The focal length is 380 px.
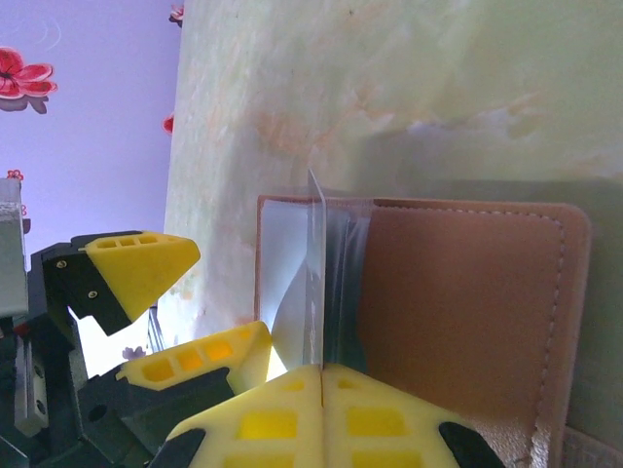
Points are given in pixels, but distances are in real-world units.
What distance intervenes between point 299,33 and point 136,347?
0.651 metres

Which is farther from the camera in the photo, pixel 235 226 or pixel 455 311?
pixel 235 226

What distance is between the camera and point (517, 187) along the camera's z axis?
8.4cm

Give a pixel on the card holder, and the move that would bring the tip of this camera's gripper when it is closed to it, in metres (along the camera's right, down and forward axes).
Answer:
(467, 302), offset (0.034, -0.021, -0.005)

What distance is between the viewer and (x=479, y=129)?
0.094 metres

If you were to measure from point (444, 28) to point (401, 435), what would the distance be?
0.104 metres

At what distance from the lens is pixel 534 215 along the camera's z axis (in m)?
0.077

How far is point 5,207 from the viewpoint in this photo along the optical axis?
0.405 feet

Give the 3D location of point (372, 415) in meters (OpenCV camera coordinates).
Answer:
(0.011, 0.033, 0.070)

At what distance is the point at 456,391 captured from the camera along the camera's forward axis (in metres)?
0.090

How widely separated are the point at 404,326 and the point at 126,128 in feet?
2.077

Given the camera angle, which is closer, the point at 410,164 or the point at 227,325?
the point at 410,164

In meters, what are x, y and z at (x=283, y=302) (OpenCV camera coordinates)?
(-0.013, 0.029, 0.161)

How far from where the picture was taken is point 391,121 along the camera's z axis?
0.124 metres

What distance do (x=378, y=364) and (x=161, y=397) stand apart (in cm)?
7.5

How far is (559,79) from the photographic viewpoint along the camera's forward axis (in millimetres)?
78

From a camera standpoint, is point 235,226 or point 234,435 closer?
point 234,435

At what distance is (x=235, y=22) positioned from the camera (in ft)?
0.981
